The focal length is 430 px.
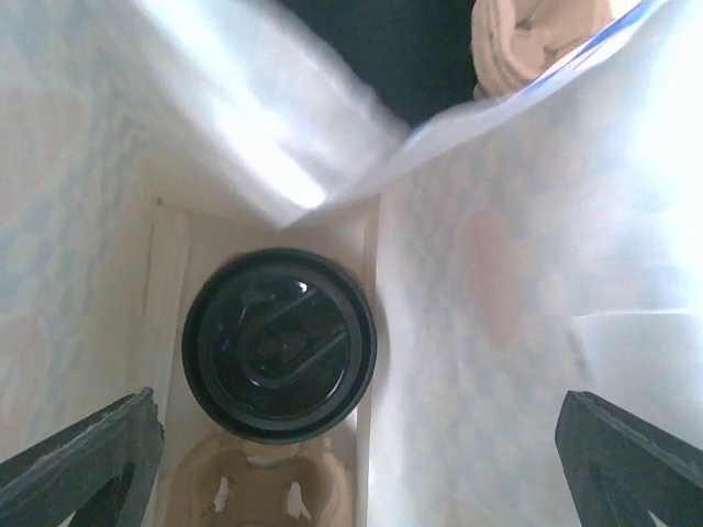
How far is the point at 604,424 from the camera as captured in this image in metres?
0.076

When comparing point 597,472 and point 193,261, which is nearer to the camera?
point 597,472

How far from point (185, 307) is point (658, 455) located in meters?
0.283

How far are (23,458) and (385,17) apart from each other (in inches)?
15.37

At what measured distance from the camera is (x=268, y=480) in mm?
299

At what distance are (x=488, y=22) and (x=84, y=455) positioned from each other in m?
0.349

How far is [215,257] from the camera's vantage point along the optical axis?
30.6 cm

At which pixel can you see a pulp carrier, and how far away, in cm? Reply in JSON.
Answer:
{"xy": [258, 489], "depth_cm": 29.7}

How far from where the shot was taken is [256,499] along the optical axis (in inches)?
11.64

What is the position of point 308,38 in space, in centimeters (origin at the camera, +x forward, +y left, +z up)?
(34.1, 3.1, 18.1)

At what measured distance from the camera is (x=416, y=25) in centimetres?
36.9

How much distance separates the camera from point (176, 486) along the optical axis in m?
0.284

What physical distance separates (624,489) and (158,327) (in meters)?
0.279

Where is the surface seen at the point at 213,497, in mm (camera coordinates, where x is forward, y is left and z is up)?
(288, 90, -158)

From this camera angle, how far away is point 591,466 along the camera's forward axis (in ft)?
0.267

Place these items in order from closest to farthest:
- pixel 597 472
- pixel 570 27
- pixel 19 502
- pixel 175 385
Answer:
1. pixel 19 502
2. pixel 597 472
3. pixel 175 385
4. pixel 570 27

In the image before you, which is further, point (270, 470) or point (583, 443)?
point (270, 470)

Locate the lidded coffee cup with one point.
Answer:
(279, 346)

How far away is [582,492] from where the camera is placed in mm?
84
